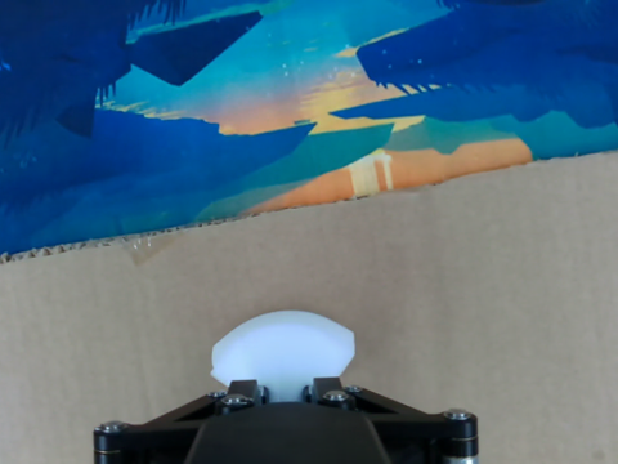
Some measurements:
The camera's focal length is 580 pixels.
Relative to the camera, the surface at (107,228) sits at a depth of 294 mm.
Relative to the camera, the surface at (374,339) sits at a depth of 291 mm.
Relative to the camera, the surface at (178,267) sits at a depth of 291 mm.
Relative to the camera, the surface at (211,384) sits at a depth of 293 mm.
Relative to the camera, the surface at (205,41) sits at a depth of 291 mm.
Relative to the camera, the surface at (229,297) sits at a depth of 291 mm.
